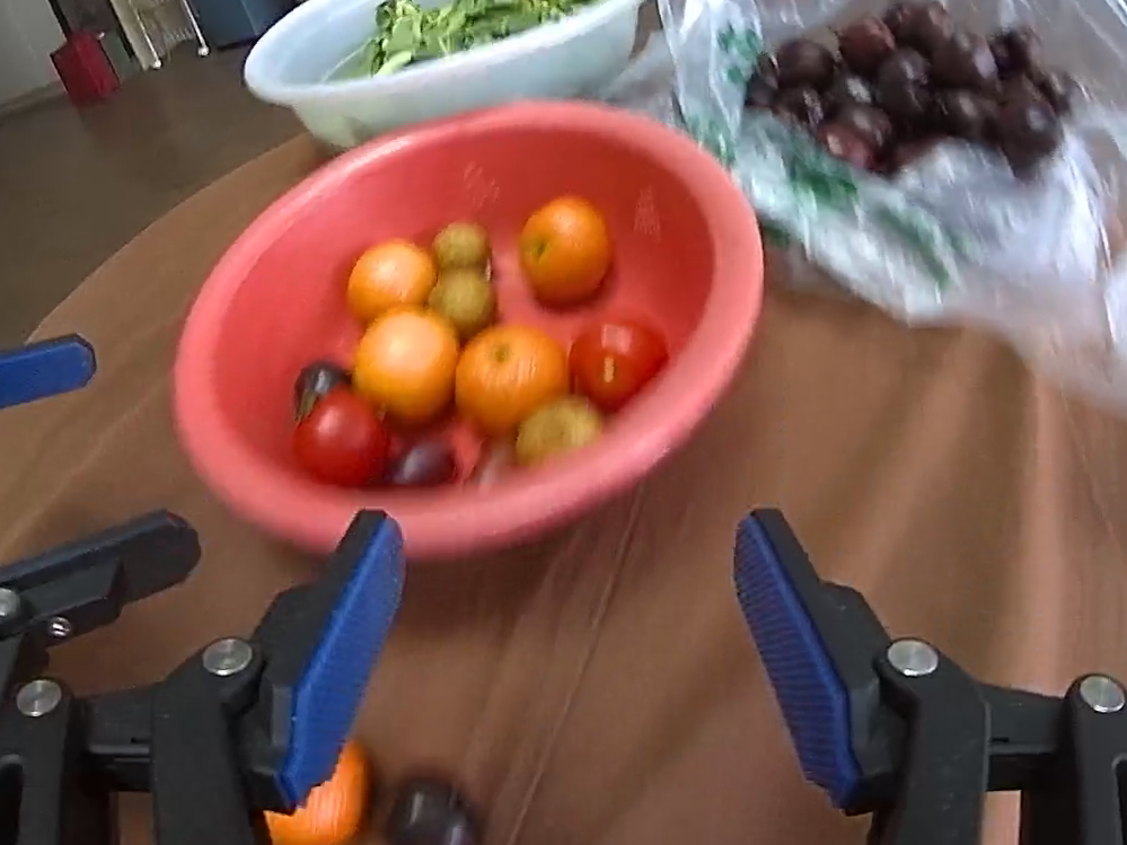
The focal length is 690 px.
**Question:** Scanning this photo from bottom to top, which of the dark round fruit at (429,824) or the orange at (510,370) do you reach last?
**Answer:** the orange

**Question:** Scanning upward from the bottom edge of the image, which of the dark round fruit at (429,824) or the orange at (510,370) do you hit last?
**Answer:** the orange

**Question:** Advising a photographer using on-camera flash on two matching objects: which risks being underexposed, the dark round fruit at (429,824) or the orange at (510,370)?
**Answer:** the orange

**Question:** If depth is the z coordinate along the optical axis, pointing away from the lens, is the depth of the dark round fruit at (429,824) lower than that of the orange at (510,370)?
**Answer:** yes

